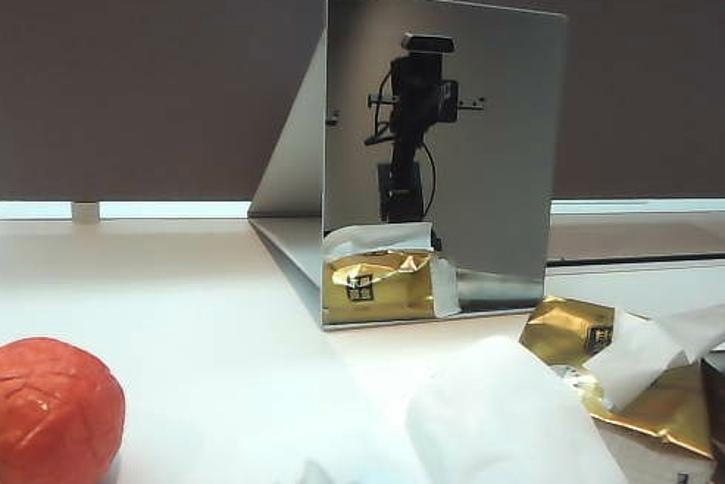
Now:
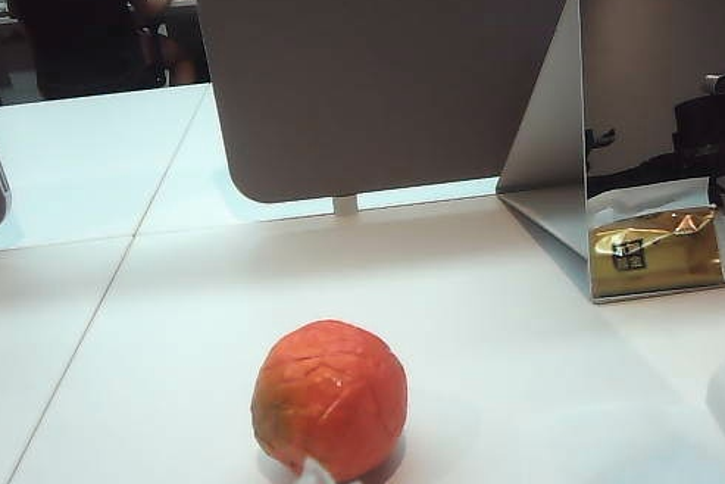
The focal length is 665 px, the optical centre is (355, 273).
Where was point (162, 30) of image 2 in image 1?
out of view
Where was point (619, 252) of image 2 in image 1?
[352, 284]
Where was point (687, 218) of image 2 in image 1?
[410, 258]
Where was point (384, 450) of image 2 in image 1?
[92, 477]
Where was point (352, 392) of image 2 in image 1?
[59, 415]
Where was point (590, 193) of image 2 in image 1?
[330, 227]
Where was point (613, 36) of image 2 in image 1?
[355, 88]
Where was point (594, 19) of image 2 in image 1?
[340, 70]
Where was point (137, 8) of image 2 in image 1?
out of view
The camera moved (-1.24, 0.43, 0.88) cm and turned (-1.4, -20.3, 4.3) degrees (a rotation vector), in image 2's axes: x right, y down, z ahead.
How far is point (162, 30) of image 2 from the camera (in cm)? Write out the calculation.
Same point in image 1: out of view, so can't triangulate
Depth by eye ≈ 235.2 cm
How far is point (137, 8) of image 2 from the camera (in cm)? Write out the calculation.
Same point in image 1: out of view, so can't triangulate
Depth by eye ≈ 228.8 cm
